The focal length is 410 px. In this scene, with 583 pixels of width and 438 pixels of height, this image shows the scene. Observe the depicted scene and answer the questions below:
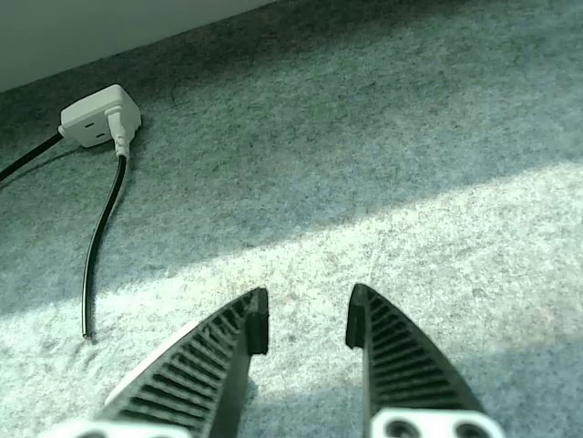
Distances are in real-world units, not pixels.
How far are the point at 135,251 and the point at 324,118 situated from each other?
5.35 inches

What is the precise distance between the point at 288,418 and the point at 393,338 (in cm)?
7.7

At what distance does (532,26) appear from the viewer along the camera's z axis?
0.259 metres

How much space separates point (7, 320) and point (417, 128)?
0.806 feet

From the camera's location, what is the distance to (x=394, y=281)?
18.3 cm

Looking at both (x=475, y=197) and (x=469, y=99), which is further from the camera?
(x=469, y=99)

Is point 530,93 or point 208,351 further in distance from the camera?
point 530,93

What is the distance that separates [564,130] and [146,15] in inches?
13.97

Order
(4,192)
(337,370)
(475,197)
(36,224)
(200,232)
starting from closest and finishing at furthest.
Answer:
(337,370) → (475,197) → (200,232) → (36,224) → (4,192)

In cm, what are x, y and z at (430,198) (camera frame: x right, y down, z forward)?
(6.4, -1.1, 20.3)

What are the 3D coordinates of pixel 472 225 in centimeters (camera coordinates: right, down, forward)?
(7.9, 0.2, 19.0)

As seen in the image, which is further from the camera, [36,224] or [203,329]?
[36,224]

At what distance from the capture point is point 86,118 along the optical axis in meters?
0.292

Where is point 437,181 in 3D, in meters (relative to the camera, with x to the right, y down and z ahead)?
(0.069, -0.020, 0.208)

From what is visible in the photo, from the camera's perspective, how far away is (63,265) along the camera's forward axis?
0.763ft

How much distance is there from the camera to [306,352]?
0.567ft

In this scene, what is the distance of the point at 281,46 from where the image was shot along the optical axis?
313 millimetres

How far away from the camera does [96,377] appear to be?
188 millimetres

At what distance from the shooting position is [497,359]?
0.511 ft

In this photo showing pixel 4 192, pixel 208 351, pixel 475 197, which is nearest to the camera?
pixel 208 351

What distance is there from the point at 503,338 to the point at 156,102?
27.1cm

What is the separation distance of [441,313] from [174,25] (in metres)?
0.353

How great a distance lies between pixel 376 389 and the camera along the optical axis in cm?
8.9
